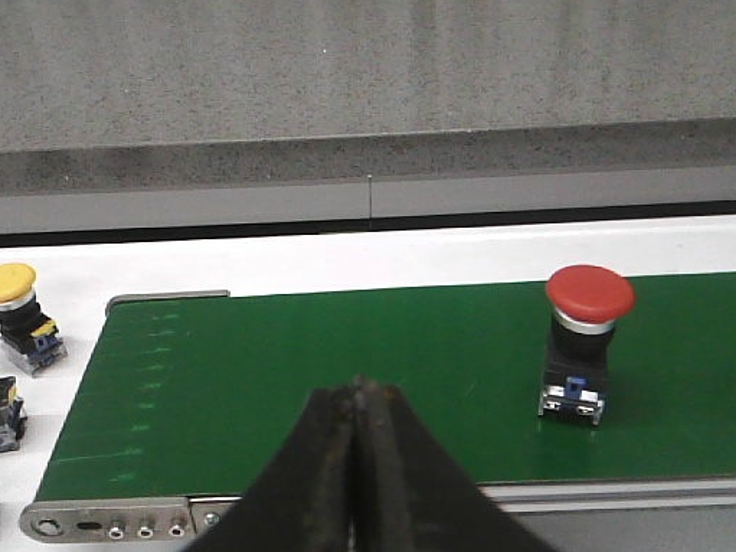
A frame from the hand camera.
[request] When you look at this picture and think about how far things are from the camera, which would you say is nearer, the spot at pixel (x=660, y=378) or the spot at pixel (x=463, y=211)?
[reply] The nearer one is the spot at pixel (x=660, y=378).
[request] What margin of depth does the spot at pixel (x=562, y=33) have over the spot at pixel (x=136, y=392)?
[reply] 0.328 metres behind.
[request] Along the viewing direction, how far away is the spot at pixel (x=524, y=342)?
[reply] Estimated at 0.408 metres.
[request] Estimate the distance from the camera to the spot at pixel (x=493, y=356).
[reply] Somewhere near 0.400 metres.
[request] What's the z-distance of the spot at pixel (x=219, y=202) from the camera?
[reply] Close to 0.607 metres.
[request] Determine the distance from the spot at pixel (x=136, y=392) to the spot at pixel (x=660, y=378).
[reply] Somewhere around 0.284 metres.
[request] Kindly provide the distance between the spot at pixel (x=493, y=356) and the spot at pixel (x=219, y=202).
[reply] About 0.307 metres apart.
